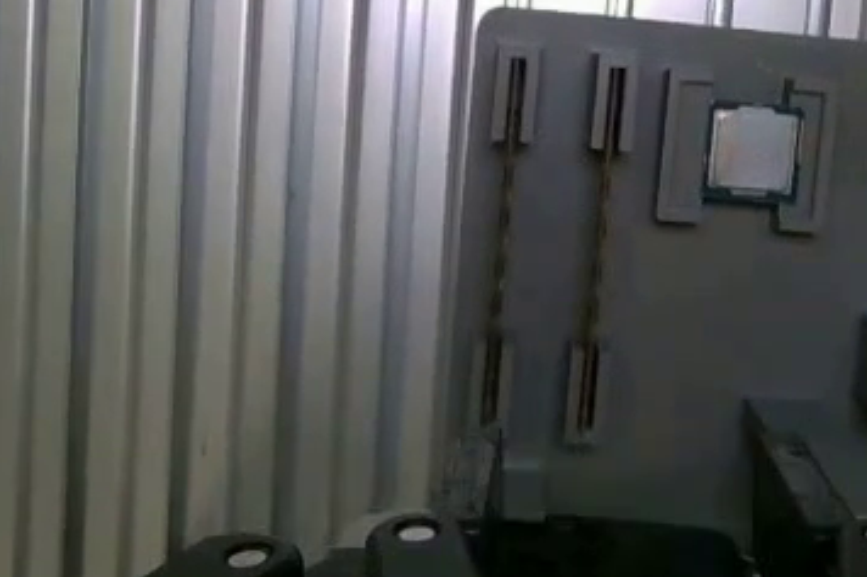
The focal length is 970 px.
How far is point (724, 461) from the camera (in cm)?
37.9
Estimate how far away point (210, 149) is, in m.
0.368
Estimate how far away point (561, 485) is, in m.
0.376
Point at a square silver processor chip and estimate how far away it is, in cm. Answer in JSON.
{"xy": [756, 139], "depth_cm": 35.9}
